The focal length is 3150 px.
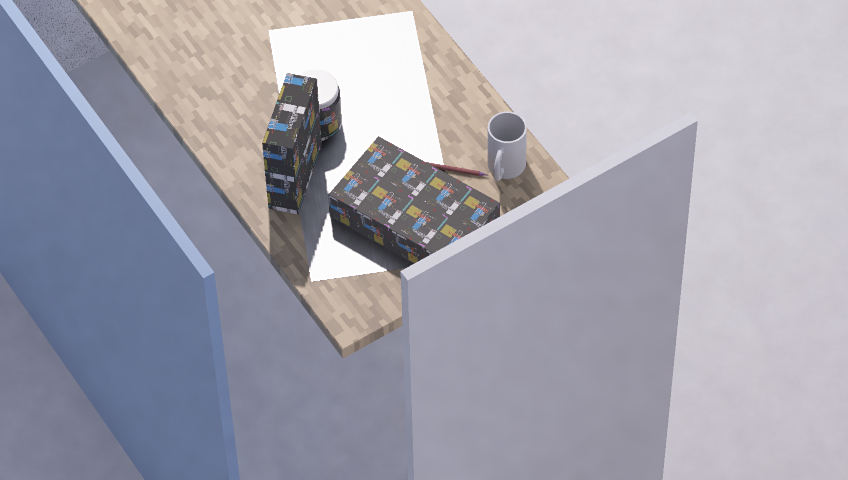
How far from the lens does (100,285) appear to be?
18.333ft

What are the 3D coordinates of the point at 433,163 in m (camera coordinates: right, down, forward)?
(0.017, -0.135, 5.556)

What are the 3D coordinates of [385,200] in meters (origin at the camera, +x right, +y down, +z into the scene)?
(-0.066, -0.068, 5.439)

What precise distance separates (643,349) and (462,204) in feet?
1.318

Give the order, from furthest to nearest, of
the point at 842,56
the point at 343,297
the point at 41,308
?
the point at 842,56 > the point at 41,308 > the point at 343,297

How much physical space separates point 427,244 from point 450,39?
50.4 centimetres

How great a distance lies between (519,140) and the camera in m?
5.464

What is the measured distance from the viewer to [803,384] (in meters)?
6.176

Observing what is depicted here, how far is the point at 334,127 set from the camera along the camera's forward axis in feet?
18.305

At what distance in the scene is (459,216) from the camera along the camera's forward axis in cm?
541.8

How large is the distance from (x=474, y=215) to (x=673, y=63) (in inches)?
52.18

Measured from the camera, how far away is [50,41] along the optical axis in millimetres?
6524

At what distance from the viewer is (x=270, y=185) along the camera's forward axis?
545.5 cm

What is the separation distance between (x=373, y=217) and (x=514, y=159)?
27.8 centimetres

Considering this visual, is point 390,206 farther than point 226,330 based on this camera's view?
No

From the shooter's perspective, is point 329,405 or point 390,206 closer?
point 390,206

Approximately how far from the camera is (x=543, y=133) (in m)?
6.528

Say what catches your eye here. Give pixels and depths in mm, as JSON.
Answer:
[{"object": "box", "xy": [407, 202], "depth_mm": 5436}, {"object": "pen", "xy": [458, 169], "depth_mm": 5548}]
